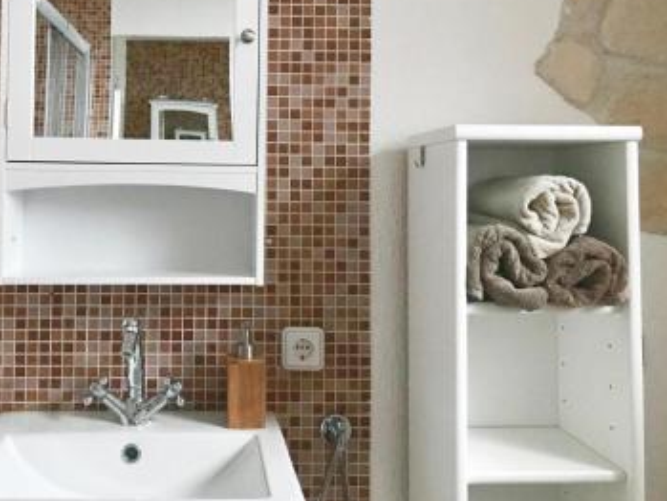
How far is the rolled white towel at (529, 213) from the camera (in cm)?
150.6
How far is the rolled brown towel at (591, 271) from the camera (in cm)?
150.2
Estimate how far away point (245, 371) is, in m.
1.642
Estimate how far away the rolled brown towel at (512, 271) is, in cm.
148.8
